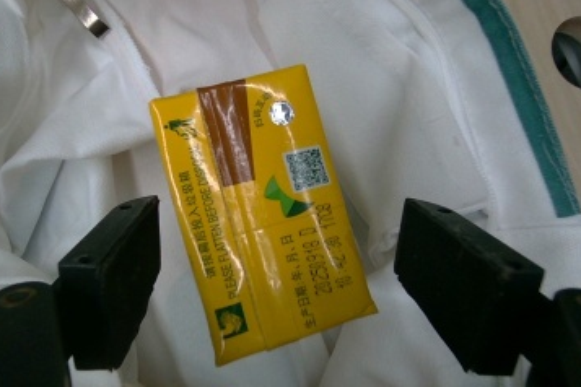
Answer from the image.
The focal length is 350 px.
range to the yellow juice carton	82 millimeters
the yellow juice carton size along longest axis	61 millimeters
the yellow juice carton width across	38 millimeters
